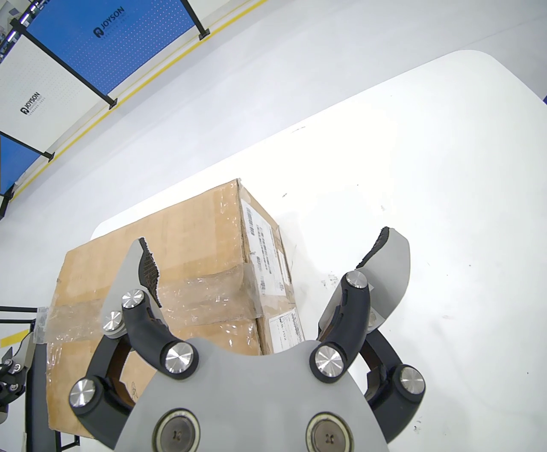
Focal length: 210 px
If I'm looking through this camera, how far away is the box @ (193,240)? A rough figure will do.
0.2 m

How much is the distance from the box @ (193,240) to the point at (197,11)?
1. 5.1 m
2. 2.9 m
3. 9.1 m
2

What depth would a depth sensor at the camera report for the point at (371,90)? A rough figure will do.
0.4 m

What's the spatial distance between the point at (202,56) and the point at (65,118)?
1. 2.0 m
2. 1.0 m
1

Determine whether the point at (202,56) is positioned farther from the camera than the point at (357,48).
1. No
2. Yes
2

